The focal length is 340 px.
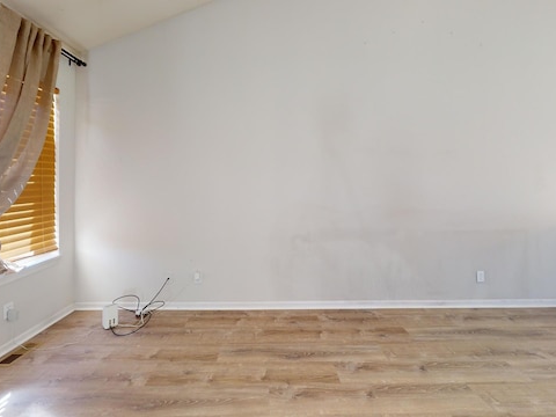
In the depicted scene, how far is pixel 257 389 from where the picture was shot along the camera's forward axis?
6.78 ft

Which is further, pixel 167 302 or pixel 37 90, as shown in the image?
pixel 167 302

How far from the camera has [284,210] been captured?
347 centimetres

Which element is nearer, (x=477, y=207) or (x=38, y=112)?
(x=38, y=112)

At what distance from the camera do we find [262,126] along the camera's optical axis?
342 cm

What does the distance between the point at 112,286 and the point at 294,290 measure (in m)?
1.85

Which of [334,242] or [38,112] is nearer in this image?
[38,112]

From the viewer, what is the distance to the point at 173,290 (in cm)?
343

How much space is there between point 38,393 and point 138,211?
1756 mm

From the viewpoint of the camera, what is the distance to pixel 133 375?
87.1 inches

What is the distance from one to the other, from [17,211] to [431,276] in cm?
383

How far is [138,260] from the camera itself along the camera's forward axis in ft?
11.2

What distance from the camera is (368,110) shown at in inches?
136

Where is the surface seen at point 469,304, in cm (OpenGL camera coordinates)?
(195, -98, -352)

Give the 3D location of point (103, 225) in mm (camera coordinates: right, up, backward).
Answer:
(-1762, -170, -3387)

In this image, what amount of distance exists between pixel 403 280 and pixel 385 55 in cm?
230

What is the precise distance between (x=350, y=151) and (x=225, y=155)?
1265mm

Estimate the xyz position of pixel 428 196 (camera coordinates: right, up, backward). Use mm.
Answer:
(1528, 123, -3508)

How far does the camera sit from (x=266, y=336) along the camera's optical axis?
281 cm

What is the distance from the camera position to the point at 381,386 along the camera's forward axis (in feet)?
6.95

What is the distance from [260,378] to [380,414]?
2.46 ft
